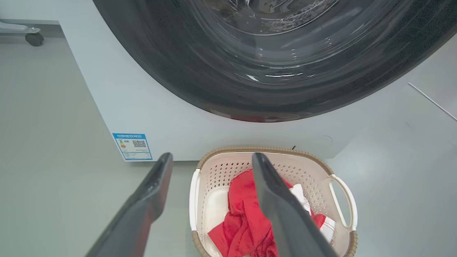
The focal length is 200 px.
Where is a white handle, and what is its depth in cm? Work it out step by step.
Location: (193, 195)
Opposite edges: (191, 230), (195, 170)
Size in the image = sqrt((195 - 191)^2 + (230 - 170)^2) = 60 px
True size: about 11.2 cm
Depth = focal length * true size / size in the image = 200 * 11.2 / 60 = 37.3 cm
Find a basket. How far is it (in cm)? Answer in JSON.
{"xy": [301, 168], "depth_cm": 46.5}
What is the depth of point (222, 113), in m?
0.359
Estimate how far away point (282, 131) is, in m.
0.468
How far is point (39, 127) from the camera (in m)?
0.589
